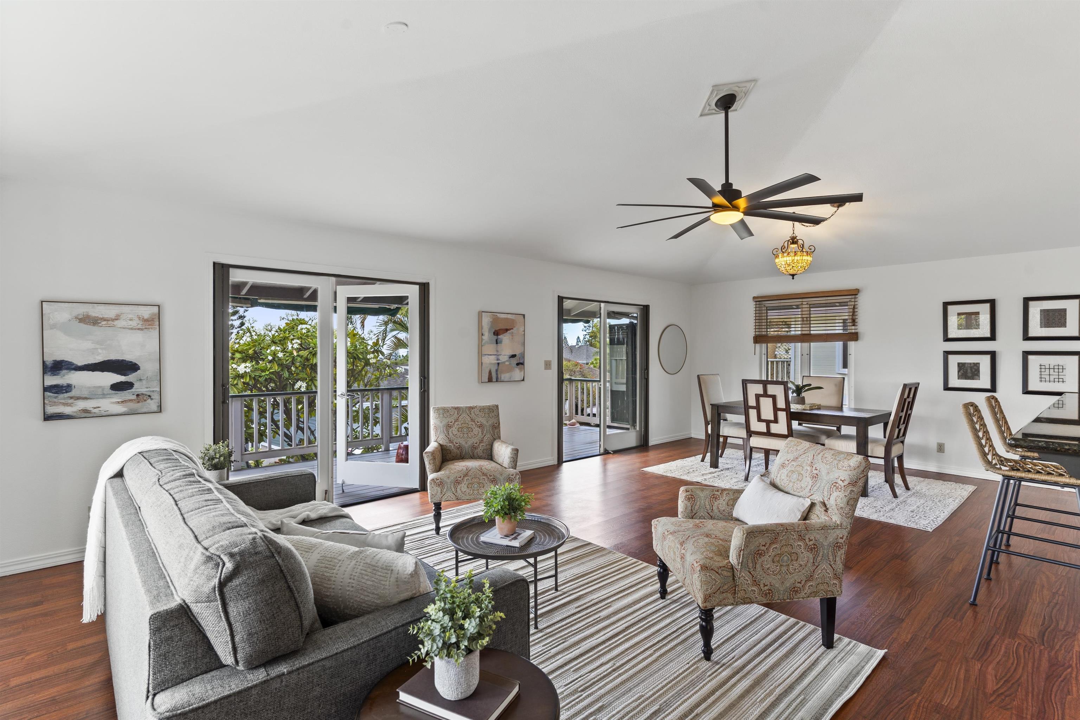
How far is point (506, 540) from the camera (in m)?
2.51
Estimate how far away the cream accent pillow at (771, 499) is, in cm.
246.1
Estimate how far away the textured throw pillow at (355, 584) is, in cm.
138.8
